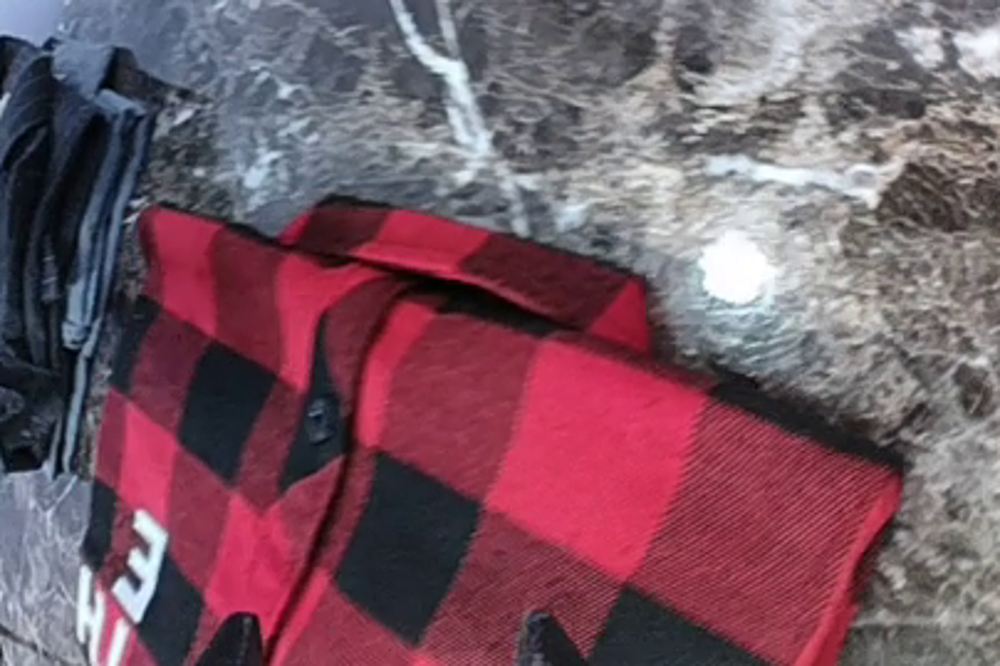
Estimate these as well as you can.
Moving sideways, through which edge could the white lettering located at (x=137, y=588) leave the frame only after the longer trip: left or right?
right
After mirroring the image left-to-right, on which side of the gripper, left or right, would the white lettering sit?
right
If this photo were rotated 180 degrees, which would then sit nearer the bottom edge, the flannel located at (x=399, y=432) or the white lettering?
the flannel
